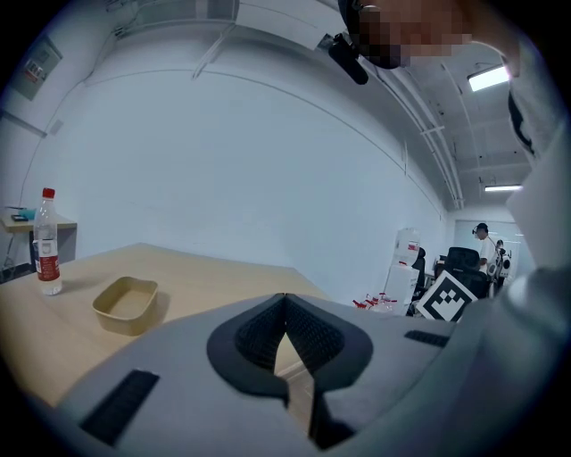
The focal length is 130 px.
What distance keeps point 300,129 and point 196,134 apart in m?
0.756

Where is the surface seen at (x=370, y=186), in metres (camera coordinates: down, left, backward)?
(-0.428, -0.886, -1.209)

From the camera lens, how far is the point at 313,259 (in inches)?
39.79

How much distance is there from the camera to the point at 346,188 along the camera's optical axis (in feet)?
3.589

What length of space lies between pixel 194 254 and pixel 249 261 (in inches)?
13.45

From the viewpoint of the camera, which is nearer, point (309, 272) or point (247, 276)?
point (247, 276)

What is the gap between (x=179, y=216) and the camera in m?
0.696

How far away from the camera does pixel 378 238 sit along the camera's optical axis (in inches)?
50.61

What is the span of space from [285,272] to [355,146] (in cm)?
132.5

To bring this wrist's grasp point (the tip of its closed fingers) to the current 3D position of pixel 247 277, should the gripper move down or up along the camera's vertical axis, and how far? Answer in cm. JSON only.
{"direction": "down", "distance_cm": 17.5}

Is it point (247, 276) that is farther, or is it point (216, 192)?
point (216, 192)

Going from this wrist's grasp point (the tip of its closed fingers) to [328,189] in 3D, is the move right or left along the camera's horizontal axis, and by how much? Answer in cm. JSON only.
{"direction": "right", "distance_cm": 35.1}

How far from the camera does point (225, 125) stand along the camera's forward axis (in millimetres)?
745

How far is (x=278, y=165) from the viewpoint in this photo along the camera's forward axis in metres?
0.885

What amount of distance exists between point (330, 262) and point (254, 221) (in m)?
0.698

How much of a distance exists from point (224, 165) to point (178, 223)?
1.497 feet

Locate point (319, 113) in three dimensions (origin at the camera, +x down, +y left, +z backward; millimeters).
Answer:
(-1031, -324, -982)

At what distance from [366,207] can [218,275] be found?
1334mm

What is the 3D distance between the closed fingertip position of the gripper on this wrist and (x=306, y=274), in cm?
94.8

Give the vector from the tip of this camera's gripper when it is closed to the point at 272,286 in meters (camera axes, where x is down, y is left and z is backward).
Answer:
(0.197, 0.057, -0.442)

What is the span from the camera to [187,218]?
71.4 centimetres

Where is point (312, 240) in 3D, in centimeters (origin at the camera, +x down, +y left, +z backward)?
(9.5, -21.6, -99.9)

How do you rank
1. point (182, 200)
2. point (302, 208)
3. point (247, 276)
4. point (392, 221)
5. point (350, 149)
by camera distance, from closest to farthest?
point (247, 276)
point (182, 200)
point (302, 208)
point (350, 149)
point (392, 221)

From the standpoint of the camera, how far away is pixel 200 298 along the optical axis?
33.1 cm

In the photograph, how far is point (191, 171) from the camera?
2.305 feet

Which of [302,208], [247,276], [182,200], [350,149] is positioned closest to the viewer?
[247,276]
